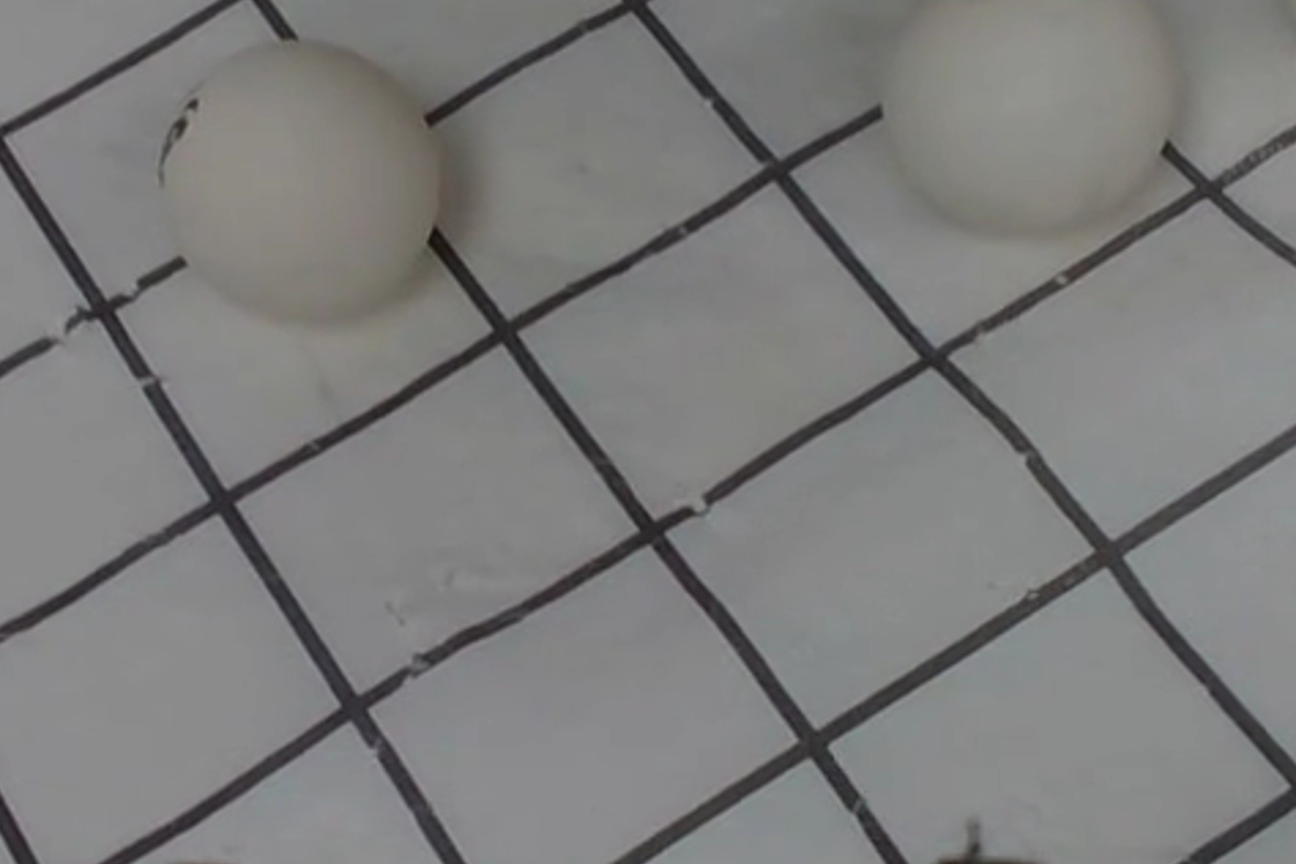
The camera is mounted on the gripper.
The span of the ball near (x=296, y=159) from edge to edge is 3.9 cm.
